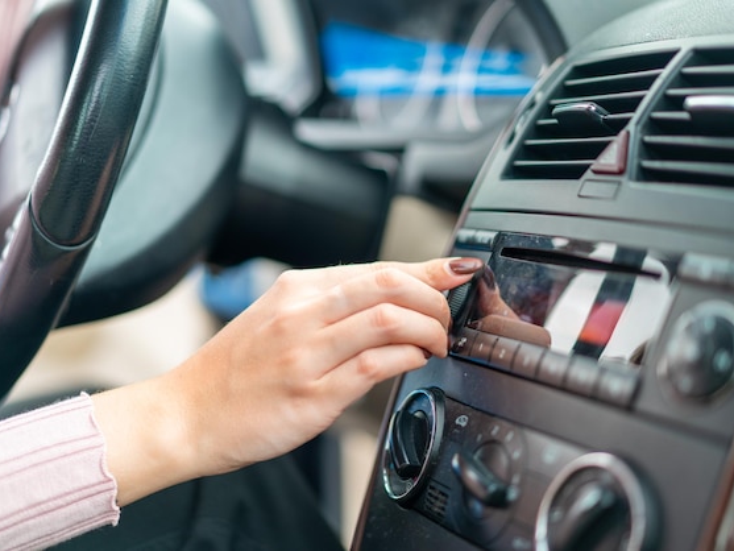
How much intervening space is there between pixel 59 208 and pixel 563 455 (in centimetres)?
37

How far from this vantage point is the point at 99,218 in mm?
616

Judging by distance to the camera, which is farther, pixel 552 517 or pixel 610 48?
pixel 610 48

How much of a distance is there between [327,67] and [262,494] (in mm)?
933

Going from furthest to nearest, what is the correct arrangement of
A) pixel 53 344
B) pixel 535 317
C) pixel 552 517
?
pixel 53 344
pixel 535 317
pixel 552 517

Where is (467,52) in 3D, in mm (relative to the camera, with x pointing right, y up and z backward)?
(168, 374, -1427)

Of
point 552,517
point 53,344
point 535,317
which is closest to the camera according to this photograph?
point 552,517

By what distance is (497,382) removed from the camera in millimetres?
538

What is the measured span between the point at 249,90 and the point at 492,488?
2.45 feet

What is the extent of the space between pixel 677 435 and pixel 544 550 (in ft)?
0.31

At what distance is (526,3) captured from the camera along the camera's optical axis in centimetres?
84

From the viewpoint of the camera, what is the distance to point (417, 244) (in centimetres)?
121

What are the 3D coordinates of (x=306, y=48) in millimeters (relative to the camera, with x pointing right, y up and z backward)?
(-110, 413, -1547)

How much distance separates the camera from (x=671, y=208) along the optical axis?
48cm

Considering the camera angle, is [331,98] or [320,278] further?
[331,98]

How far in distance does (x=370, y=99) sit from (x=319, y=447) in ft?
2.04

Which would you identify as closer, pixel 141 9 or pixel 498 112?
pixel 141 9

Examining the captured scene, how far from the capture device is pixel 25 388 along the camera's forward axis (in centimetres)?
136

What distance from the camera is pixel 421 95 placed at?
1457mm

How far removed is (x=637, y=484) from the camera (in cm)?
43

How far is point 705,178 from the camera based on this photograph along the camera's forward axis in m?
0.48

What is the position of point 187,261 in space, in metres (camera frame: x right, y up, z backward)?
(-0.20, 0.02, -0.93)

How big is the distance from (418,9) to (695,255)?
1141 mm
